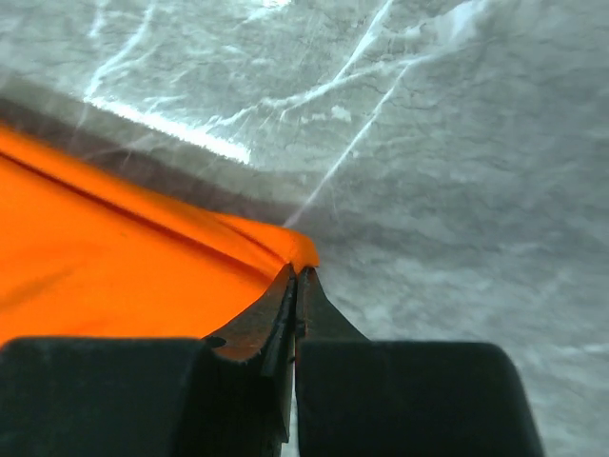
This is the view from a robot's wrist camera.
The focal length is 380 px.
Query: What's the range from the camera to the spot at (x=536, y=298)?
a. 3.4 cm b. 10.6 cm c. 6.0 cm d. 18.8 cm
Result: d
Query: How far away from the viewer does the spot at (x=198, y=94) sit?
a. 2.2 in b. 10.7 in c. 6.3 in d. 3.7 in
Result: c
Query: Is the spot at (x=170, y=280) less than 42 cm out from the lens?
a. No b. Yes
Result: b
